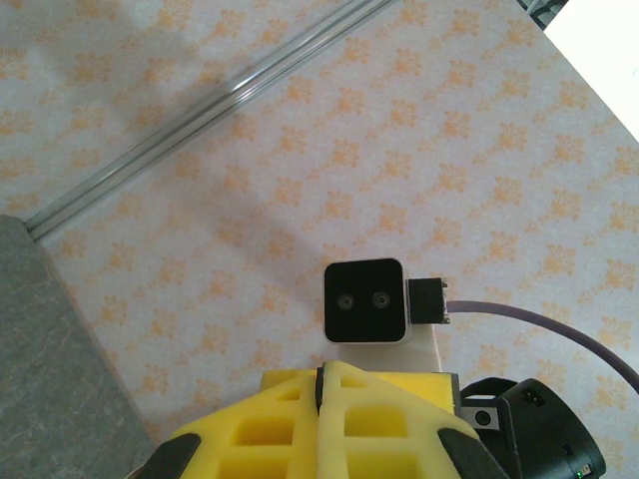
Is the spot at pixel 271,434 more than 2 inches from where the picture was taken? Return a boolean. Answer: True
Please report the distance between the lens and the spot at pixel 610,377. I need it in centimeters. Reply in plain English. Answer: The depth of the spot at pixel 610,377 is 62.9 centimeters.
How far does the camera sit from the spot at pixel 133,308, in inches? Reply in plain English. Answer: The depth of the spot at pixel 133,308 is 27.1 inches.
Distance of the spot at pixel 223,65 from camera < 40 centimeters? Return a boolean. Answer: False
